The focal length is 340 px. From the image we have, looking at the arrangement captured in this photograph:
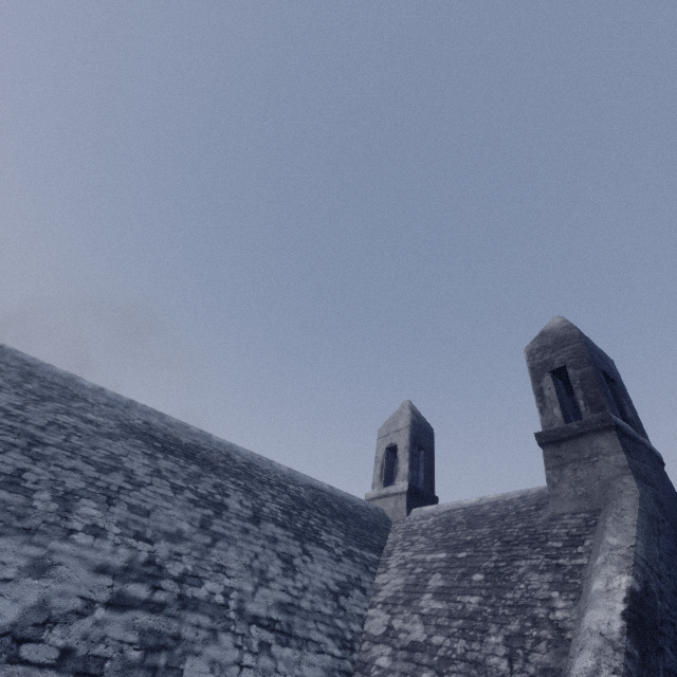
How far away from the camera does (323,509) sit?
25.9ft

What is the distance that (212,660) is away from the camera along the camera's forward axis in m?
3.47

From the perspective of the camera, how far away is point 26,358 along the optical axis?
22.0ft

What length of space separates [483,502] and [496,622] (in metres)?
3.96

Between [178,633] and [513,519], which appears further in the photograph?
[513,519]

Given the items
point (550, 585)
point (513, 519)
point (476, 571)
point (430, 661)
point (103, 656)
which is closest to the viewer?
point (103, 656)

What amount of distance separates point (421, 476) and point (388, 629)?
244 inches

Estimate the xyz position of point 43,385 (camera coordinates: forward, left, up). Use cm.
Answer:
(638, 555, -89)

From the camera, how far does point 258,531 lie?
577 cm

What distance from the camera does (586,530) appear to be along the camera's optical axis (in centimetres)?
489

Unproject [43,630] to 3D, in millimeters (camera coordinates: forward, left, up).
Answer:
(2918, 2540, -2521)

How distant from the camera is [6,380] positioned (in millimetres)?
5922

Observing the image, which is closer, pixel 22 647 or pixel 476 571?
pixel 22 647

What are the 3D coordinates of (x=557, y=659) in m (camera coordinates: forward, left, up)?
(3.20, -2.08, -3.04)

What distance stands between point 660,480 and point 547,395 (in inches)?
84.2

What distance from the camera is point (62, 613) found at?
123 inches

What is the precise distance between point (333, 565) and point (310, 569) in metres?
0.65

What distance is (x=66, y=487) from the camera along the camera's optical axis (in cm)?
442

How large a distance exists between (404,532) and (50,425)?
7569 mm

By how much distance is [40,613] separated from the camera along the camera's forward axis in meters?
3.02

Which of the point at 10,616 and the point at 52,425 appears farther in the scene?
the point at 52,425

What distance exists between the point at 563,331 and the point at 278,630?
25.3 feet

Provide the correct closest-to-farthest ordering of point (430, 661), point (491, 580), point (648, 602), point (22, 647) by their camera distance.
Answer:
1. point (22, 647)
2. point (648, 602)
3. point (430, 661)
4. point (491, 580)
